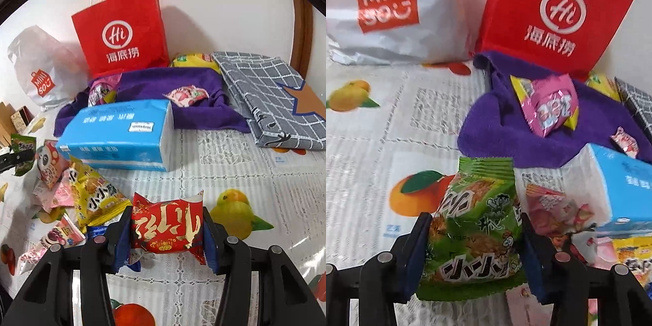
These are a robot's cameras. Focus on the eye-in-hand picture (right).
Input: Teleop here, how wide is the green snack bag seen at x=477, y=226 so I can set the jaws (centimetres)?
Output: 4.4 centimetres, roughly.
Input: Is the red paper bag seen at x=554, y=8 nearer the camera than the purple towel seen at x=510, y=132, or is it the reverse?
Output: Looks like the purple towel.
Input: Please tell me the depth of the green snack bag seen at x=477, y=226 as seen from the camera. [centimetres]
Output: The camera is 9.1 centimetres from the green snack bag seen at x=477, y=226.
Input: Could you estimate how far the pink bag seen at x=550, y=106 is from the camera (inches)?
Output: Roughly 9.3 inches.
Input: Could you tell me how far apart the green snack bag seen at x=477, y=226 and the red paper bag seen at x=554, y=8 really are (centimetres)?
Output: Looks like 35.0 centimetres.
